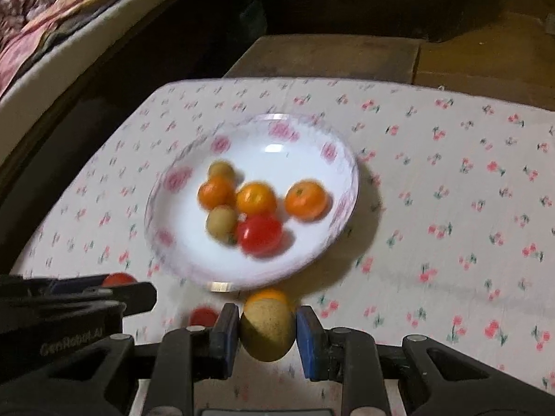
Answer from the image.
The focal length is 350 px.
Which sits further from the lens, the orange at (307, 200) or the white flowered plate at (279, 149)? That's the white flowered plate.
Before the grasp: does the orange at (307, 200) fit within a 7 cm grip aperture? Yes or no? yes
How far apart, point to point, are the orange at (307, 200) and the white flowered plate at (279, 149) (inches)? Best guess: 3.4 in.
